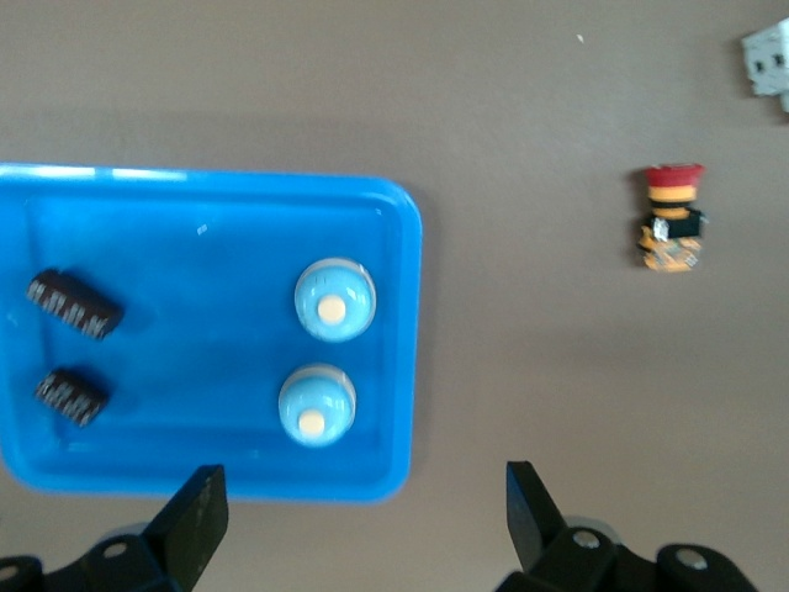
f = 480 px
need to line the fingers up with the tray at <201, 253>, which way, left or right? Left, judging by the image.
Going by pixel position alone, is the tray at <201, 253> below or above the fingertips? In the photo, the tray at <201, 253> is above the fingertips.
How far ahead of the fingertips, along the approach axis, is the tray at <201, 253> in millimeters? 222 millimetres or so.
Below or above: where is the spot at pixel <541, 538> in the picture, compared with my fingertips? The spot at pixel <541, 538> appears below the fingertips in the picture.
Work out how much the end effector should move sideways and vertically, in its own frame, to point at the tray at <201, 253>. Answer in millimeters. It's 141 millimetres to the left and 70 millimetres up.
